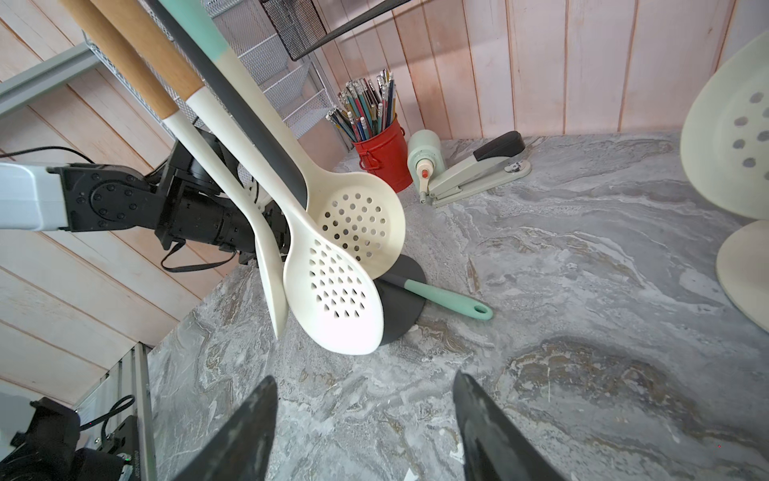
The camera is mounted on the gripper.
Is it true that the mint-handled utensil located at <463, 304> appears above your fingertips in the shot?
Yes.

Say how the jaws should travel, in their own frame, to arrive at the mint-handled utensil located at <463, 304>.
In the end effector's own frame, reaching the mint-handled utensil located at <463, 304> takes a move of 10.4 cm right, 11.0 cm down and 17.7 cm forward.

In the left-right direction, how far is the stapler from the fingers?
Centering the tool tip on the stapler calls for a sideways translation of 17.9 cm right.

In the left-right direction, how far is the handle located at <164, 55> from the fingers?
Centering the tool tip on the handle located at <164, 55> calls for a sideways translation of 12.4 cm left.

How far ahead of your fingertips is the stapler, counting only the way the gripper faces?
The along-axis distance from the fingertips to the stapler works out to 34.3 cm.

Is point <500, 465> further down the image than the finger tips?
Yes.

